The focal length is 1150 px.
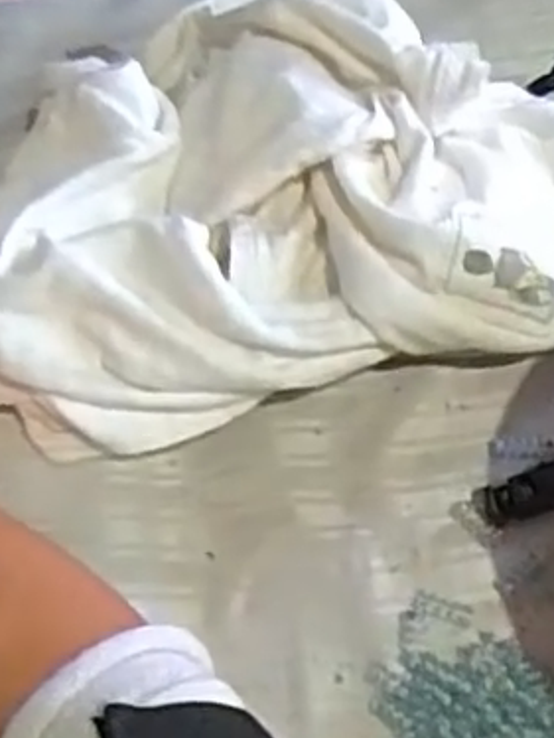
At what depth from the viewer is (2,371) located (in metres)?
0.354

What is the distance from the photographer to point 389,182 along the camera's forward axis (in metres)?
0.370

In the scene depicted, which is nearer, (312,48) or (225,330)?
(225,330)

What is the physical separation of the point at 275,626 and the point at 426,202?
0.144 meters

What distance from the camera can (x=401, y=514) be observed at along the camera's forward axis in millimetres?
357

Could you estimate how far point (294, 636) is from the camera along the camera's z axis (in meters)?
0.342

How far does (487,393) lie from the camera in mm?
374

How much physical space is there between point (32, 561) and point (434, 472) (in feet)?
0.429

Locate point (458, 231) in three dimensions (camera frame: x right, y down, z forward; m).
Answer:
(0.055, -0.041, 0.343)

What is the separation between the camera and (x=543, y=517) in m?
0.346

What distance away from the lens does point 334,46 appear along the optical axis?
382mm

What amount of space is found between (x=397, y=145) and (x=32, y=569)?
0.571 feet

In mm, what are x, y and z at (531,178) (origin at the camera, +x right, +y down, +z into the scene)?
(86, -65, 383)

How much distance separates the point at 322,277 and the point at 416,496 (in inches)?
3.01

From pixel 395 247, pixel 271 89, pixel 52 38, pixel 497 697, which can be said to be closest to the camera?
pixel 497 697

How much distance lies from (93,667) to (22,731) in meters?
0.020

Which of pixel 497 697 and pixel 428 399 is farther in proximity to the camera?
pixel 428 399

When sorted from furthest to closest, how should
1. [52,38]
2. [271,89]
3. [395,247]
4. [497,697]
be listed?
[52,38] → [271,89] → [395,247] → [497,697]

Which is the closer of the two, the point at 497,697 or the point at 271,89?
the point at 497,697

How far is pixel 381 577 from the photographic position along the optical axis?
1.129 ft

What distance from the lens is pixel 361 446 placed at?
369 millimetres

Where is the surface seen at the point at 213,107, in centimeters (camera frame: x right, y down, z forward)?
(-2.2, -9.2, 40.6)
